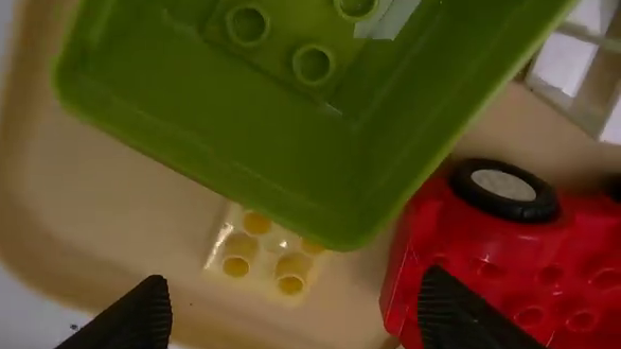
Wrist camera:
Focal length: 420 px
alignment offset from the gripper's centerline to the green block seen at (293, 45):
Left: 0 millimetres, then up: 51 millimetres.
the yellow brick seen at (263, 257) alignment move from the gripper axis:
Left: 10 millimetres, then down: 21 millimetres.
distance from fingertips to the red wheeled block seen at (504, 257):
62 millimetres.
